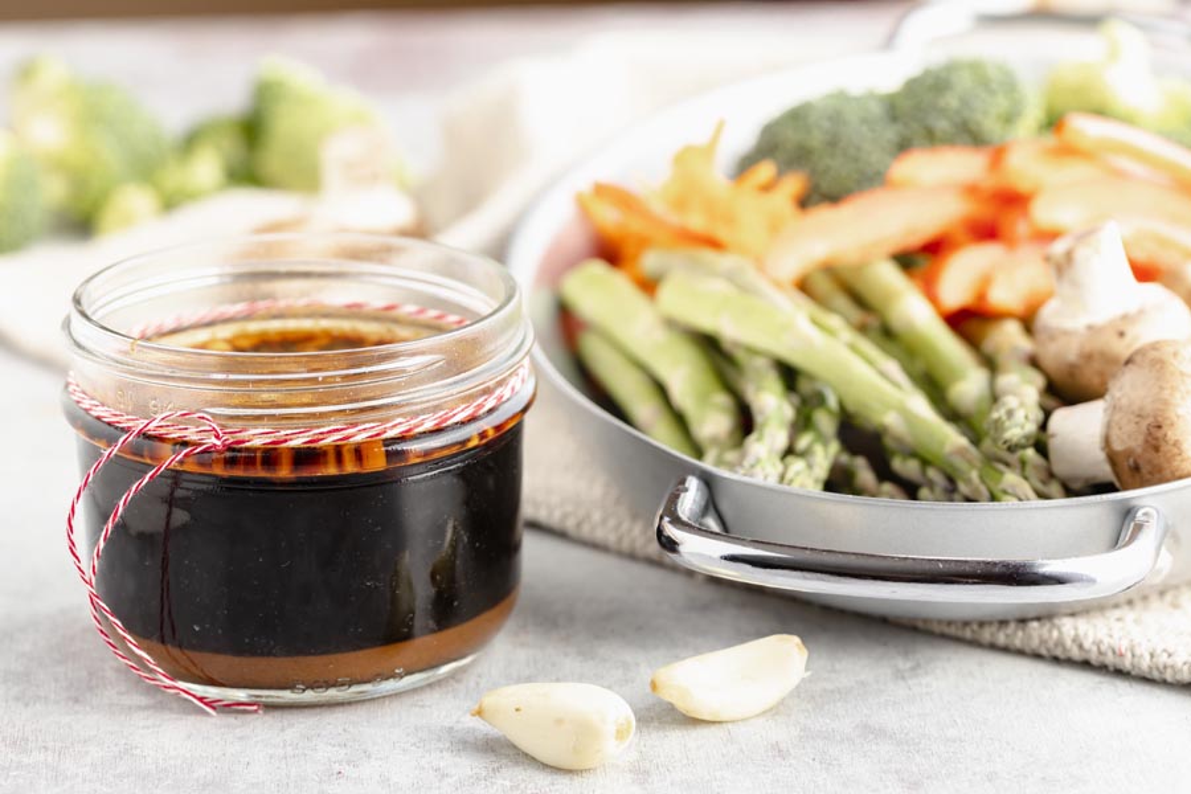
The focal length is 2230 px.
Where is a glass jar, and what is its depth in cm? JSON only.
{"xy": [307, 461], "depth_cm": 43.8}
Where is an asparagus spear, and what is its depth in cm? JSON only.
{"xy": [833, 371], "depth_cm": 53.4}
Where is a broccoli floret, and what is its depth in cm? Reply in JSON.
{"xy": [84, 135], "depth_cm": 81.3}
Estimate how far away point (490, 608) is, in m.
0.47
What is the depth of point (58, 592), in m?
0.52
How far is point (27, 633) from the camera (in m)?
0.50
